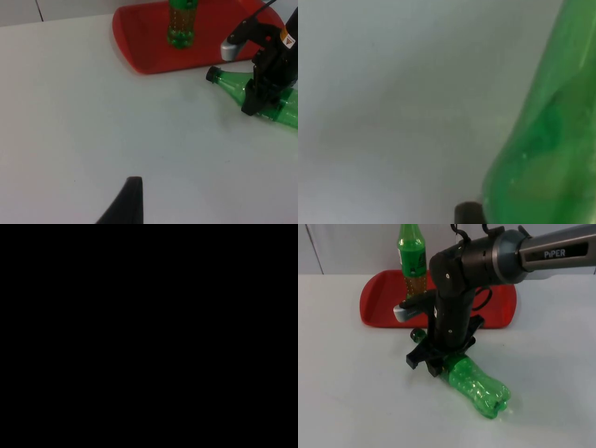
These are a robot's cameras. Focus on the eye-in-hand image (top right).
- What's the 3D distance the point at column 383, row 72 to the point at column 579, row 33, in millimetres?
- 50 mm
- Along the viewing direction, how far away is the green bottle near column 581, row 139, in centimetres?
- 12.8 cm
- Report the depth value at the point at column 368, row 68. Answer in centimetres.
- 12.1 cm
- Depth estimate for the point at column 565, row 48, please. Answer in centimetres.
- 12.5 cm
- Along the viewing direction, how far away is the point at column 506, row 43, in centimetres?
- 12.3 cm
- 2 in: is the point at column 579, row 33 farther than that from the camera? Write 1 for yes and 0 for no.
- 1
